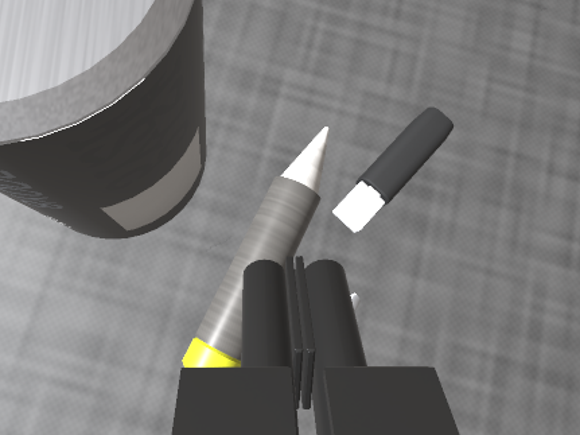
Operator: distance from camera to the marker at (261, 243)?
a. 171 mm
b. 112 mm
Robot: a
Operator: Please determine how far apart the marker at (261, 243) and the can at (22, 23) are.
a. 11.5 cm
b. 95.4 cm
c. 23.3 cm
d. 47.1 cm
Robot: a
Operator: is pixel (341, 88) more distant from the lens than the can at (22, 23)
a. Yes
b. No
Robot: a
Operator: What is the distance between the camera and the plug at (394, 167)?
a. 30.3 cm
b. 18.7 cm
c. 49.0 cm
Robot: b
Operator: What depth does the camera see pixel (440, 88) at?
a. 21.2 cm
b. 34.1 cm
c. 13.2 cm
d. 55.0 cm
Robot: a
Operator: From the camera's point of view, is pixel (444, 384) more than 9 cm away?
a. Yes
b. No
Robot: a
